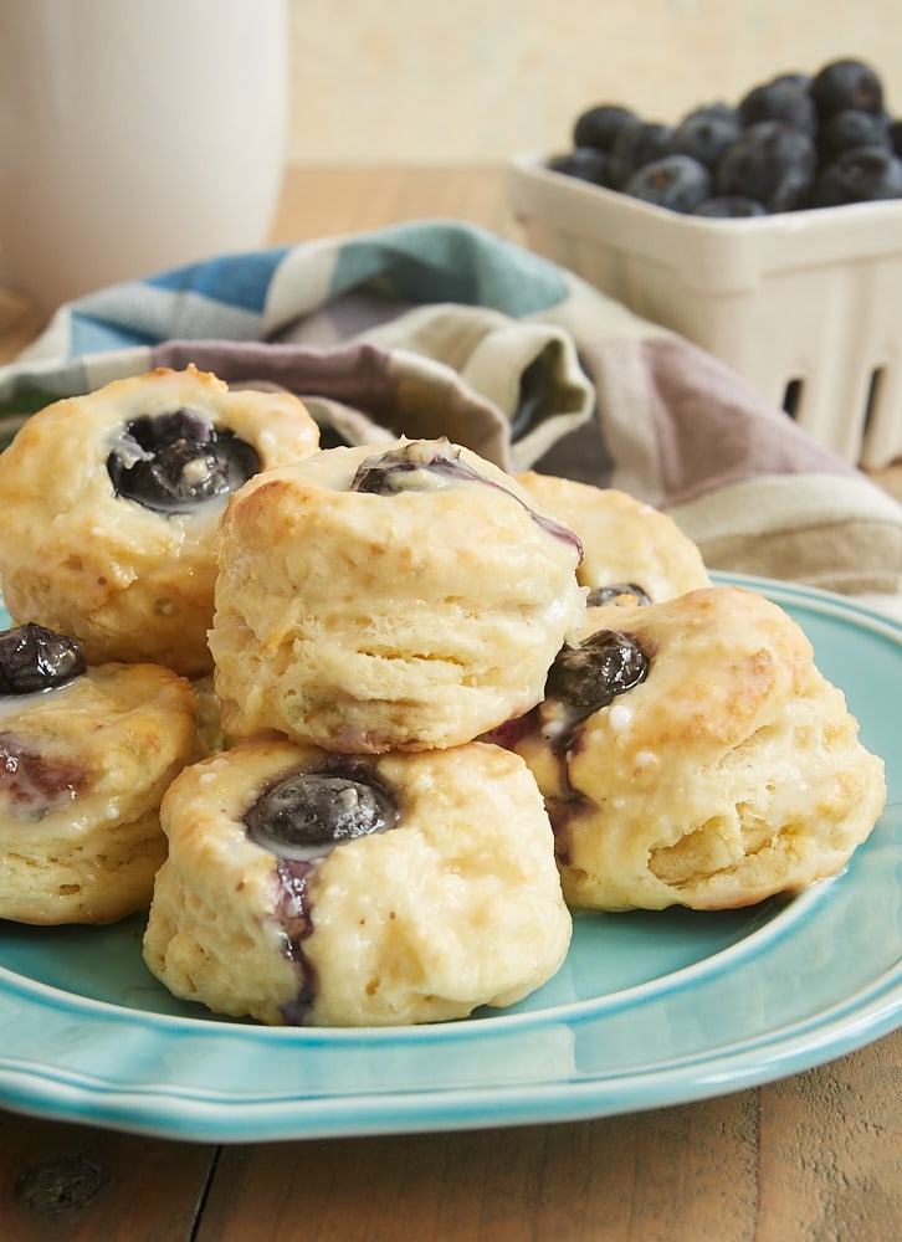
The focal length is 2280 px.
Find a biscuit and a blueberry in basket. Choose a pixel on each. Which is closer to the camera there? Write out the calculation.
Biscuit: at (357, 894), depth ~ 25.7 cm
Blueberry in basket: at (769, 165), depth ~ 45.5 cm
Comparison: 25.7 < 45.5
Answer: biscuit
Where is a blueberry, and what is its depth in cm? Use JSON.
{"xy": [319, 811], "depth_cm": 26.3}
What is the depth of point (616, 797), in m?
0.278
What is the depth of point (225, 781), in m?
0.271
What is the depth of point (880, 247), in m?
0.457
